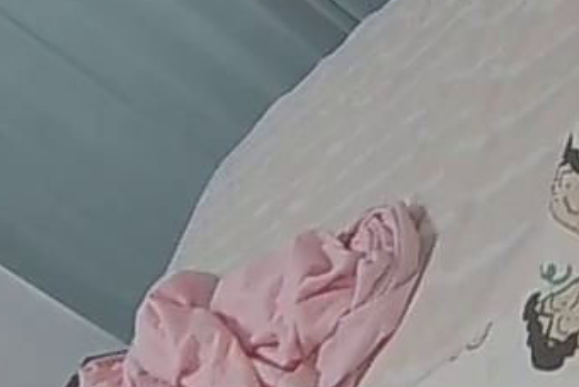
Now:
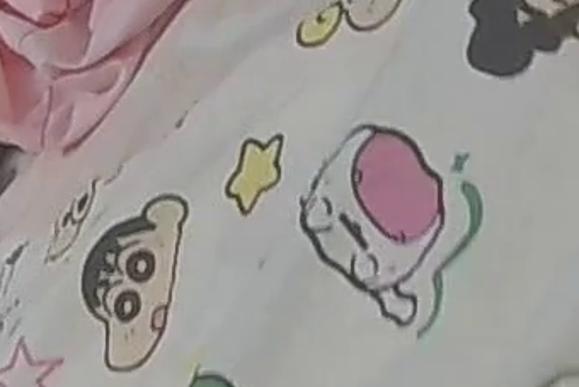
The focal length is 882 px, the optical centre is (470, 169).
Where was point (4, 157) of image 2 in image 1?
out of view
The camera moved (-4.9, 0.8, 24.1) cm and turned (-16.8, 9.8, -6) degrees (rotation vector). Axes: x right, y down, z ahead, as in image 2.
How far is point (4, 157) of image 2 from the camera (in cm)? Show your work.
Same point in image 1: out of view, so can't triangulate
Depth ≈ 46.3 cm
